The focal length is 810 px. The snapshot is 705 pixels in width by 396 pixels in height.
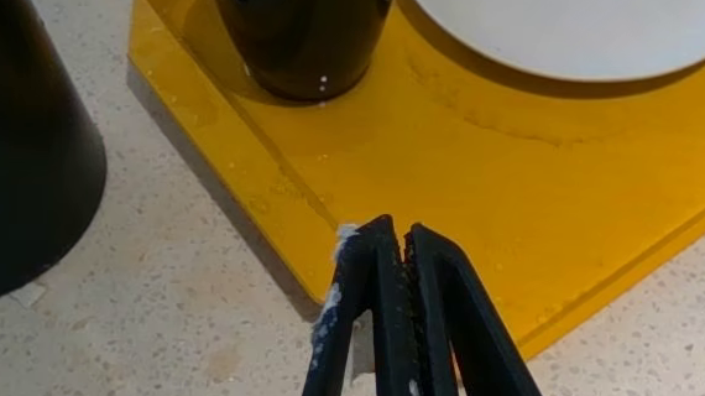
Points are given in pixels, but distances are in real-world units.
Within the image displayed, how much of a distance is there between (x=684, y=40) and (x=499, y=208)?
0.14 m

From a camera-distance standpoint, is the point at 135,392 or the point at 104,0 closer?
the point at 135,392

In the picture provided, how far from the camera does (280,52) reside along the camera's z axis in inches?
14.40

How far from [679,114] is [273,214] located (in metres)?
0.21

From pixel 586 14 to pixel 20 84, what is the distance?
0.929 feet

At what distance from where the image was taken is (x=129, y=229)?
0.36 meters

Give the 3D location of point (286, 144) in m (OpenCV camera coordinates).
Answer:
(-0.031, -0.026, 0.389)

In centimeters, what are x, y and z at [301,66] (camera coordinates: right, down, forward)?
(-2.3, -6.0, 37.5)

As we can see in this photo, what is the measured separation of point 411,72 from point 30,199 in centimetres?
19.7

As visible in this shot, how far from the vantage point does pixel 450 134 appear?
1.300ft

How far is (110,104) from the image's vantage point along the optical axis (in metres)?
0.40

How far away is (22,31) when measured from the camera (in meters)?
0.30

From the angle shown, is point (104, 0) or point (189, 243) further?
point (104, 0)

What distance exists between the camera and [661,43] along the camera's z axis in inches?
16.47

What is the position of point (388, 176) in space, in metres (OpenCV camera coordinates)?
(0.017, -0.010, 0.380)

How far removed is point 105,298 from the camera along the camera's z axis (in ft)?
1.12

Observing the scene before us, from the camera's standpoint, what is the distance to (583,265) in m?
0.36

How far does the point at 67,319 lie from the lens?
1.096ft

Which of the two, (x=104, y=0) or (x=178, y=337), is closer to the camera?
(x=178, y=337)

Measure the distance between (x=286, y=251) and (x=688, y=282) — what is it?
17.7cm

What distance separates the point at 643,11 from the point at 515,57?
81 mm
